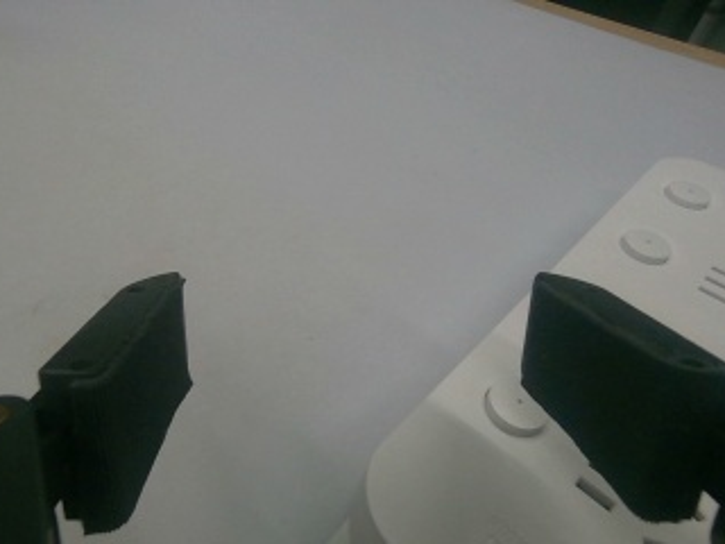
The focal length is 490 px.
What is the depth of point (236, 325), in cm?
16.6
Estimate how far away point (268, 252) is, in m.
0.191
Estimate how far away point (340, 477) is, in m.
0.133
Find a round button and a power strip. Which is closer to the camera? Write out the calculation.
Round button: at (646, 245), depth ≈ 15.3 cm
Power strip: at (483, 477), depth ≈ 10.3 cm
Comparison: 10.3 < 15.3
Answer: power strip
